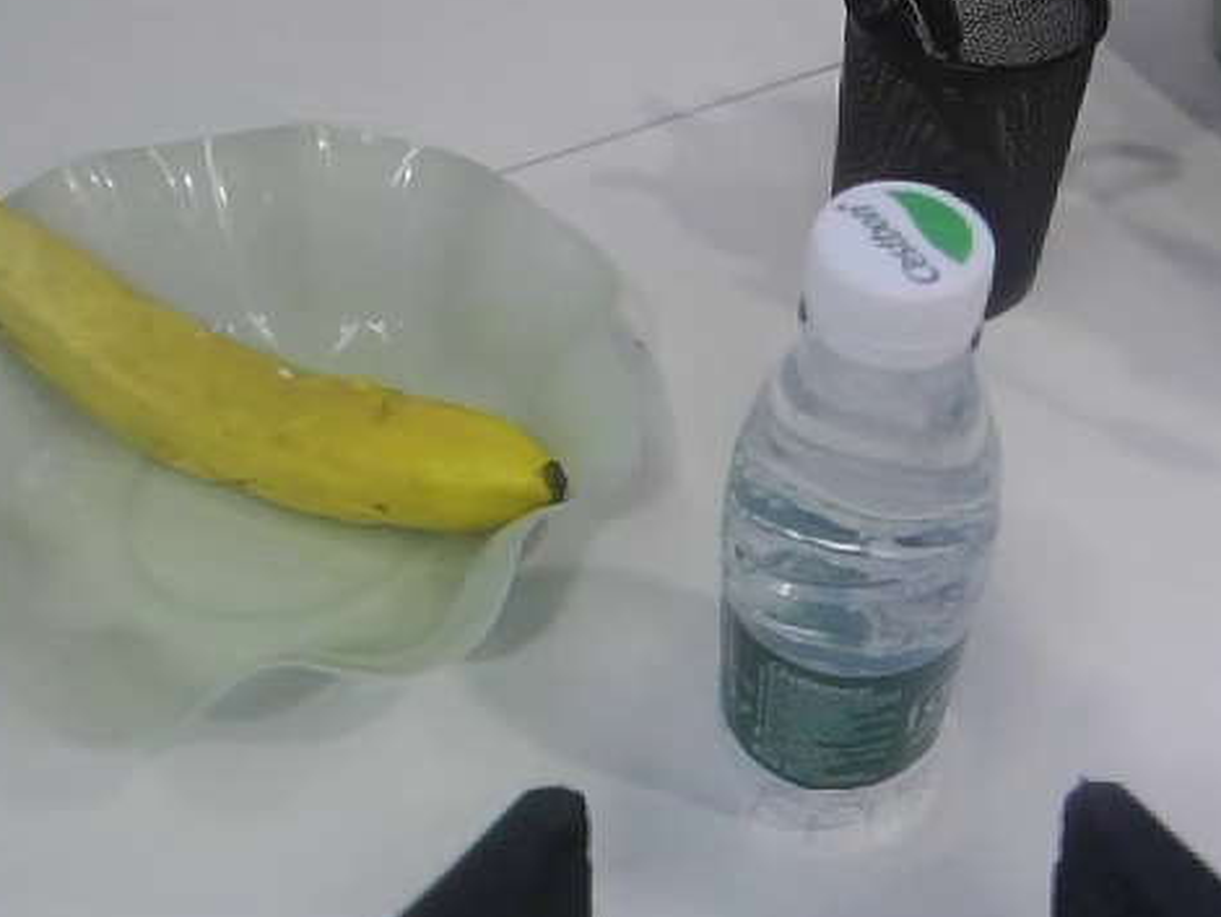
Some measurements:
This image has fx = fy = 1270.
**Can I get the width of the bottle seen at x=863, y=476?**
5.5 centimetres

